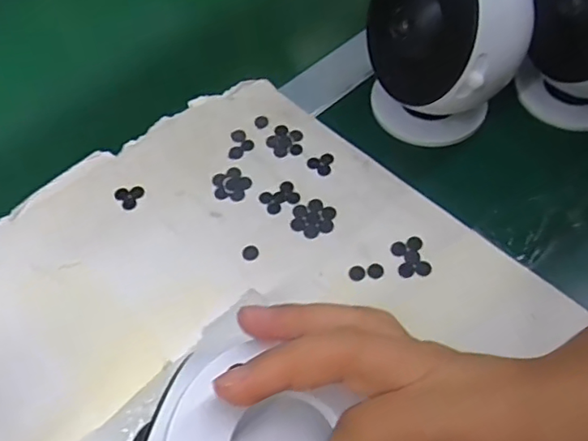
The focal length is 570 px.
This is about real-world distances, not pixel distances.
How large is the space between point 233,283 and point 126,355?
0.07 m

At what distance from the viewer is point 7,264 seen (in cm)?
37.2

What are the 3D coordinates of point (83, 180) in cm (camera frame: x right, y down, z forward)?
(-14.3, -2.6, 40.7)

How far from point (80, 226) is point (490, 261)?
0.27m

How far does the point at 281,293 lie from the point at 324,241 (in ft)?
0.15

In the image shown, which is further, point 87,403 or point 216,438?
point 87,403

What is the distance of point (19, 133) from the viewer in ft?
3.53

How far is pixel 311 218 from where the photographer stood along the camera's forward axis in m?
0.38

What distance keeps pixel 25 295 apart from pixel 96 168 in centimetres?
10.0

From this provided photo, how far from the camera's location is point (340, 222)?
14.91 inches

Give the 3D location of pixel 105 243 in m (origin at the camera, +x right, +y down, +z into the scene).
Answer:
(-0.121, 0.016, 0.381)

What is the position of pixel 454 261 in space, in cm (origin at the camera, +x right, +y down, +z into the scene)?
(10.3, 2.7, 35.9)

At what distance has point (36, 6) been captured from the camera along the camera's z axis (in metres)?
1.17

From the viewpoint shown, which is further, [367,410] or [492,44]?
[492,44]

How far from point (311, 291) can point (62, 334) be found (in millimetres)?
149

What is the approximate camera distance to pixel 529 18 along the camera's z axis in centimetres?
35.2

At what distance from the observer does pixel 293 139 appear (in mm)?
422

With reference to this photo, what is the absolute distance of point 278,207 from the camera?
390 mm

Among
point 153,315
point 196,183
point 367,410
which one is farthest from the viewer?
point 196,183

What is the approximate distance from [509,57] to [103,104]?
928 mm

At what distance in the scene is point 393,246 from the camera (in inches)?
14.42

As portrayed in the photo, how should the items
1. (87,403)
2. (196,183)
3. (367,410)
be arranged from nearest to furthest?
(367,410), (87,403), (196,183)
